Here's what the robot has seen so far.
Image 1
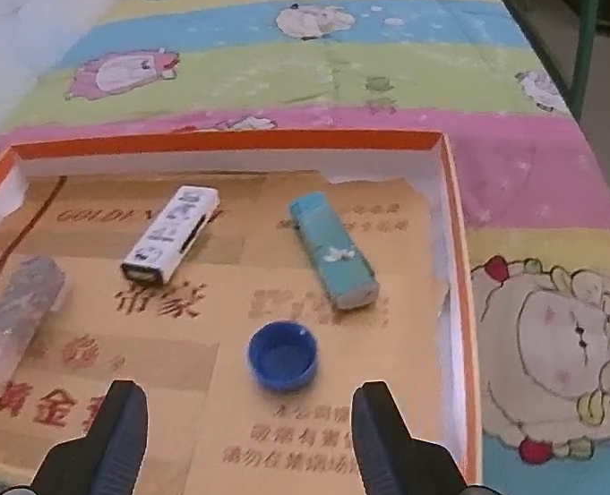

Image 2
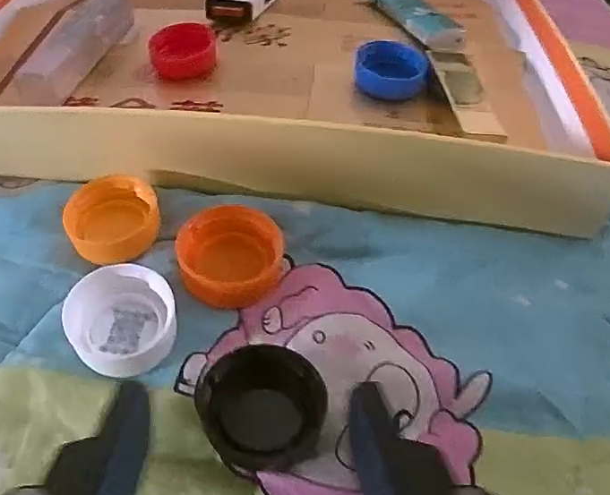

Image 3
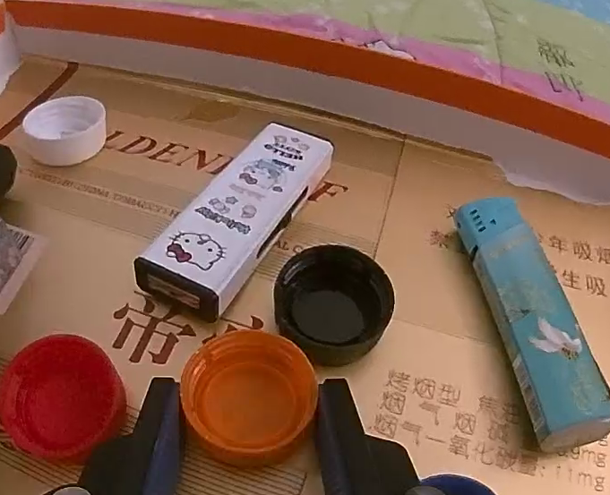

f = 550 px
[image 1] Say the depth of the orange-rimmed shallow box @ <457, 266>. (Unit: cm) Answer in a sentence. Measured from the camera, the orange-rimmed shallow box @ <457, 266> is 26 cm away.
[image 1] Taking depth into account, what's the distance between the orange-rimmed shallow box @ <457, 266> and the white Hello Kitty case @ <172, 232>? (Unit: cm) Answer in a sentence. The orange-rimmed shallow box @ <457, 266> and the white Hello Kitty case @ <172, 232> are 15 cm apart.
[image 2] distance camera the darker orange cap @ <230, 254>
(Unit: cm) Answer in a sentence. In camera coordinates, the darker orange cap @ <230, 254> has a depth of 16 cm.
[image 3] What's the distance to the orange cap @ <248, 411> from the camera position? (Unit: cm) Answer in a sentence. The camera is separated from the orange cap @ <248, 411> by 12 cm.
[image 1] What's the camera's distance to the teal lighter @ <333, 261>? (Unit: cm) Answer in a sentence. The teal lighter @ <333, 261> has a depth from the camera of 27 cm.
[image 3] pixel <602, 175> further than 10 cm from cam Yes.
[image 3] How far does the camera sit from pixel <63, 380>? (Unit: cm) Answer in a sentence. From the lens, pixel <63, 380> is about 12 cm away.
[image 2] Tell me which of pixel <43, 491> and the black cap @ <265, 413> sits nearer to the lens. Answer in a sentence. For pixel <43, 491> versus the black cap @ <265, 413>, closer to the camera is pixel <43, 491>.
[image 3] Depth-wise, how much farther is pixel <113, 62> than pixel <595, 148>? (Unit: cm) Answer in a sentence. Relative to the camera, pixel <113, 62> is deeper than pixel <595, 148> by 3 cm.
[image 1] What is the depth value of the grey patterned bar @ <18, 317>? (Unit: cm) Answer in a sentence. The grey patterned bar @ <18, 317> lies at roughly 25 cm from the camera.
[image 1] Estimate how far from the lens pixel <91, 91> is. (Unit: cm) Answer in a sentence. Pixel <91, 91> sits 48 cm from the camera.
